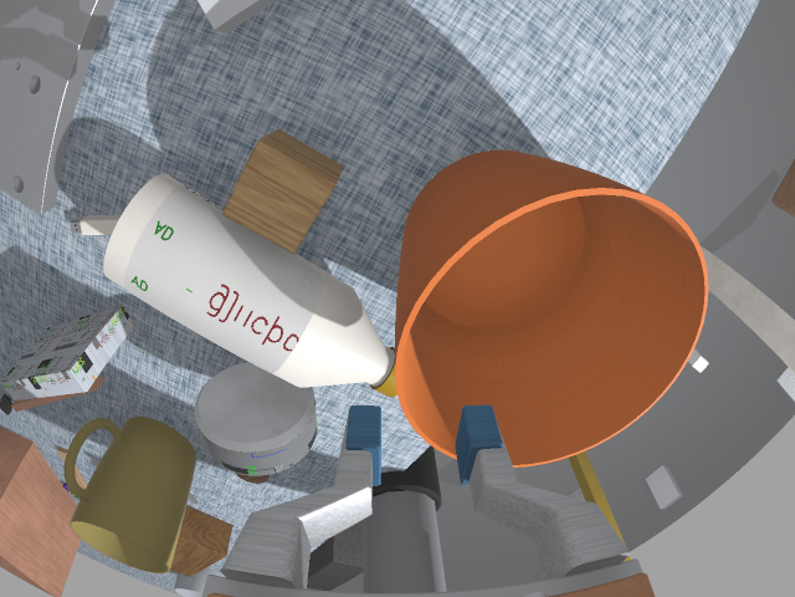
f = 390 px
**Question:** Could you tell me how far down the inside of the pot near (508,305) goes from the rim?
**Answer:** Approximately 11 centimetres.

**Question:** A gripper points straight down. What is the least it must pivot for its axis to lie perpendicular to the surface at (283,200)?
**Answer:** Approximately 0°.

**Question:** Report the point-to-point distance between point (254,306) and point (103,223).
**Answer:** Approximately 14 centimetres.

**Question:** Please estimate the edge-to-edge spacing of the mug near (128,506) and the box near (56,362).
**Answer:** Approximately 5 centimetres.

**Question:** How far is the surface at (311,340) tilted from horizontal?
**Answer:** Approximately 27°.

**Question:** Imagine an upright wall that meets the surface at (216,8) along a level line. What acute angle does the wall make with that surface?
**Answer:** Approximately 90°.

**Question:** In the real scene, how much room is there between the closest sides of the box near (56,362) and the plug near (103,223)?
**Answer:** Approximately 6 centimetres.

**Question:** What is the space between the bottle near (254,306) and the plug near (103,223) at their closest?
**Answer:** Approximately 2 centimetres.

